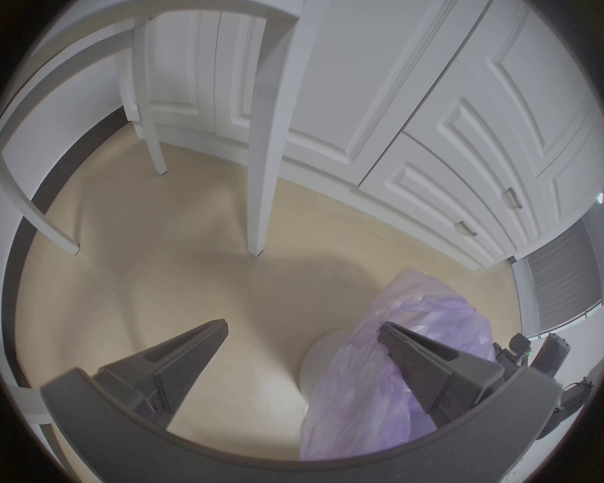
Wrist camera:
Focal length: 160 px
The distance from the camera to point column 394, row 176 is 0.35m.
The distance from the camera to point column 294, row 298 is 0.32m.
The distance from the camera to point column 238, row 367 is 0.23m.
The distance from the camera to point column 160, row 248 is 0.28m.
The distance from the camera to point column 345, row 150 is 0.33m.
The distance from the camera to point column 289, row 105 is 0.11m.
